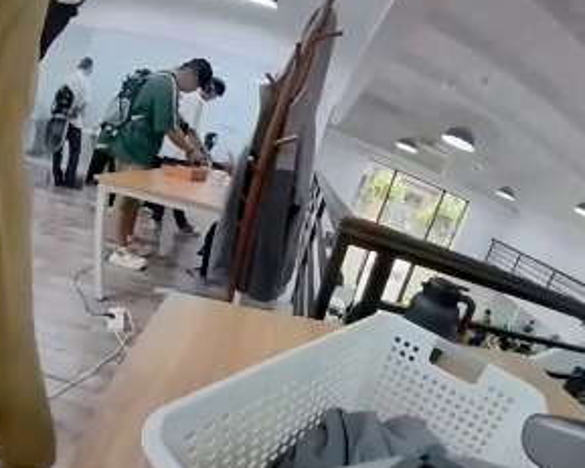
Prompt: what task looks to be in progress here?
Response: probably handling laundry in a basket

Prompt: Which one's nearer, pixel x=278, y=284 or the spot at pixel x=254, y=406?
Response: The spot at pixel x=254, y=406

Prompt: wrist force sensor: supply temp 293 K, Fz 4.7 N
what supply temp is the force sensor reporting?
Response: 293 K

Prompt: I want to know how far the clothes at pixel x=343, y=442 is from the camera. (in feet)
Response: 0.8 ft

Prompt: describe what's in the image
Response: A tilted view of a bright indoor room with a white basket holding grey fabric on a wooden table, a wooden coat rack, a black railing, and people standing around another table in the background.

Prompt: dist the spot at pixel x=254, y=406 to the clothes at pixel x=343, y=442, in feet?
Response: 0.3 ft

